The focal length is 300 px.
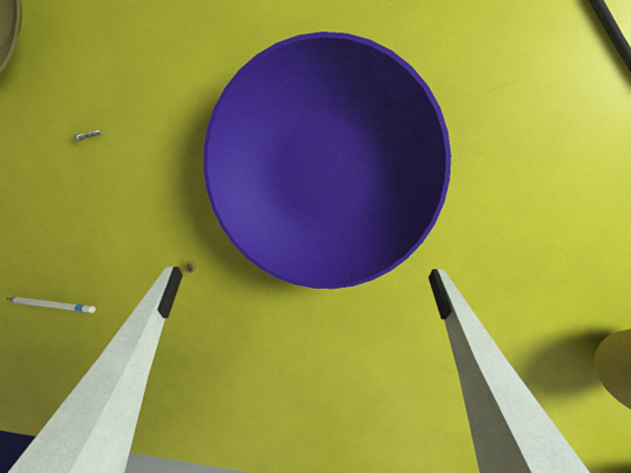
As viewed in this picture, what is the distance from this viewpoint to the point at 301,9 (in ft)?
0.692

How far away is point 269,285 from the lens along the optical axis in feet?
0.891

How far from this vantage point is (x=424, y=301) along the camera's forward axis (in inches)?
9.77

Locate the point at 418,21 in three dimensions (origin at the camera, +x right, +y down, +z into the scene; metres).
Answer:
(0.068, -0.142, 0.200)

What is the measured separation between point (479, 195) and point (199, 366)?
11.95 inches

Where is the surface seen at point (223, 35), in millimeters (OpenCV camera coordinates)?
(-69, -149, 225)

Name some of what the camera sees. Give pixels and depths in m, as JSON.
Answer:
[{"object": "bolt", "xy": [86, 135], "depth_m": 0.262}, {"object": "nut", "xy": [187, 267], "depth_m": 0.281}, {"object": "bowl", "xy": [326, 160], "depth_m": 0.230}, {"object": "pencil", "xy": [53, 304], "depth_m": 0.319}]

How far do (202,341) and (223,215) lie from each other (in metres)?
0.149

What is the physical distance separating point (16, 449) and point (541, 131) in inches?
109.86

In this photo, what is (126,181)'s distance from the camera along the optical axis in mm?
272

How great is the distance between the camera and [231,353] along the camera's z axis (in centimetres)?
29.9

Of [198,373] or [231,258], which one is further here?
[198,373]

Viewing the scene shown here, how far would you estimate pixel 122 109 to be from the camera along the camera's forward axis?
0.255 metres

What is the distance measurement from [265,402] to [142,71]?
321mm

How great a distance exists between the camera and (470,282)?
237mm

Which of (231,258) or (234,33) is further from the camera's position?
(231,258)

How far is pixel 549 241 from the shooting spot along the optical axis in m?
0.219

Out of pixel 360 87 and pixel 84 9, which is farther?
pixel 84 9
